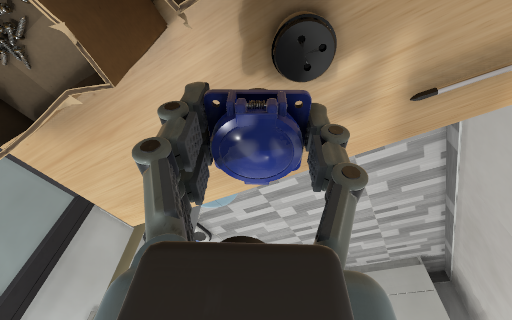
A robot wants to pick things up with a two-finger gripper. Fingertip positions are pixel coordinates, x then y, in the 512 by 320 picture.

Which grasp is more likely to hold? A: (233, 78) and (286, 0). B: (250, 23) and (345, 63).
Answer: B

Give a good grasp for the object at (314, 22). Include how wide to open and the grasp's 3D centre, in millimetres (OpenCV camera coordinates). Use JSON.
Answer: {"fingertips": [[259, 61], [348, 20]], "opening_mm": 67, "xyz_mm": [33, -86, 170]}

